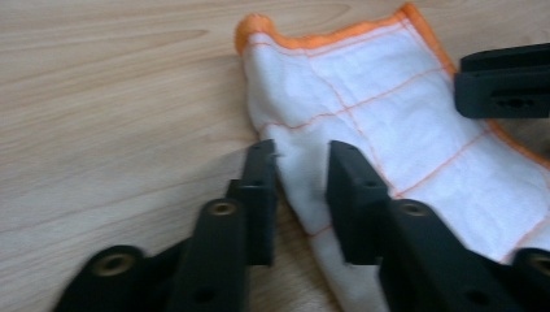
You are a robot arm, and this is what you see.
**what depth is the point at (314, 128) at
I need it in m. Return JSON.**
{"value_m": 0.104}

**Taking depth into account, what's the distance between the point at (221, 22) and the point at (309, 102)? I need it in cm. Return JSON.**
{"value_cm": 7.0}

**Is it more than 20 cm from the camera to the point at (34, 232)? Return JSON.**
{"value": false}

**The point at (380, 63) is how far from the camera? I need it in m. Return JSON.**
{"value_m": 0.150}

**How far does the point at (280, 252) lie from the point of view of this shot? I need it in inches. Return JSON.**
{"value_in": 4.0}

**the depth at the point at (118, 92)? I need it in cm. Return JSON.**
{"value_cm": 11.2}

